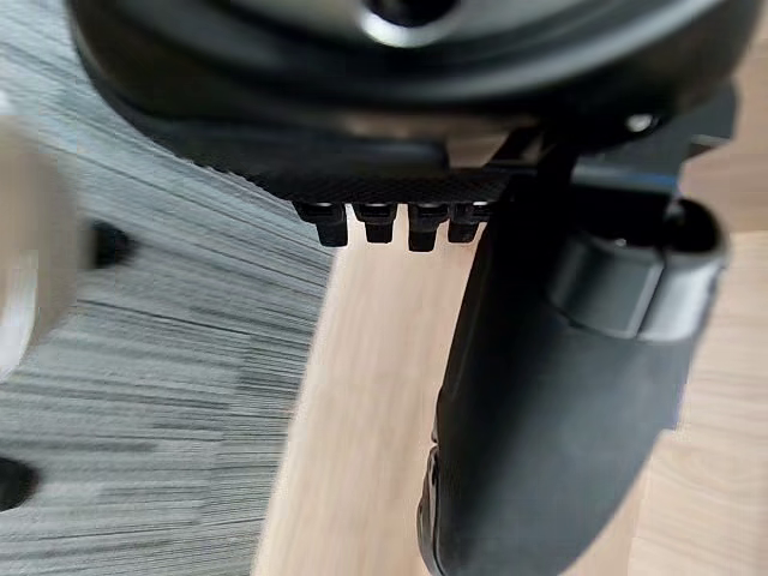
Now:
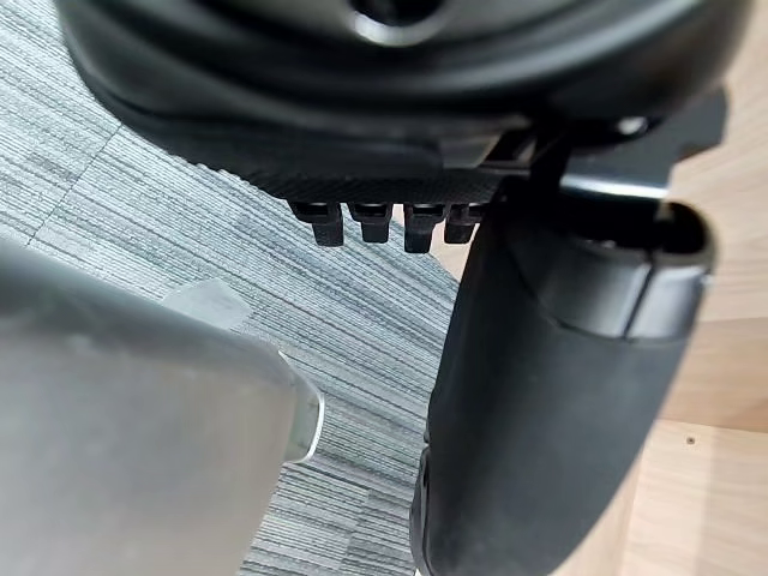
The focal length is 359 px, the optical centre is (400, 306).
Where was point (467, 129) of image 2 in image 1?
on the gripper
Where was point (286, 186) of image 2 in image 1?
on the gripper
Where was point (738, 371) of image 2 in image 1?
hidden
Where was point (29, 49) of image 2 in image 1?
out of view
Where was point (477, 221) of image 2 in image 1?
on the gripper
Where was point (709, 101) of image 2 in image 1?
on the gripper
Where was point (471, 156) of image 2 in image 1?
on the gripper
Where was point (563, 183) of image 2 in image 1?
moved
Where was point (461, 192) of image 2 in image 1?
on the gripper
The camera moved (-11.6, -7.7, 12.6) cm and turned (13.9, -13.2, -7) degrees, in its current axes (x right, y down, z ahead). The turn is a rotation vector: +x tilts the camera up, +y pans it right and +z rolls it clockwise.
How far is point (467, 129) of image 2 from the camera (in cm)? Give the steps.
In image 1: it moves with the camera, so can't triangulate
Estimated depth: about 4.8 cm
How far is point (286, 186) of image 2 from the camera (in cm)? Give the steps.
In image 1: it moves with the camera, so can't triangulate
Estimated depth: about 7.4 cm
